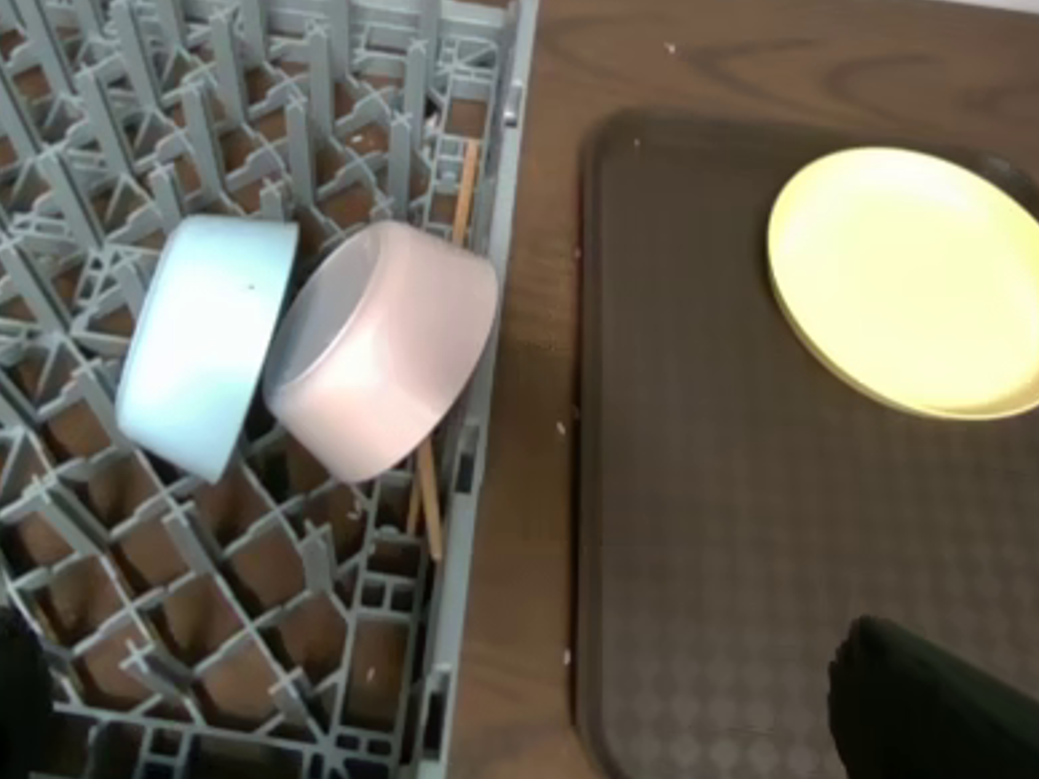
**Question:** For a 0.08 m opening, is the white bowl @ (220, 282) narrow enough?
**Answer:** Yes.

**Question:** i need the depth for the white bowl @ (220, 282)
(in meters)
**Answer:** Maybe 0.33 m.

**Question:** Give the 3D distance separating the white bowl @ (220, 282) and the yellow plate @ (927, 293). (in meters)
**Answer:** That's roughly 0.42 m.

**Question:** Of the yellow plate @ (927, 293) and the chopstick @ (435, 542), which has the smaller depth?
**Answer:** The chopstick, by the look of it.

